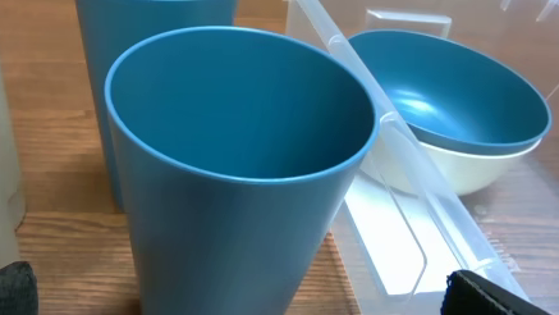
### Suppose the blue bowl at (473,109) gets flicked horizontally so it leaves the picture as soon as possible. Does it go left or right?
right

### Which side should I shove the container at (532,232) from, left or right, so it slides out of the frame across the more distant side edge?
right

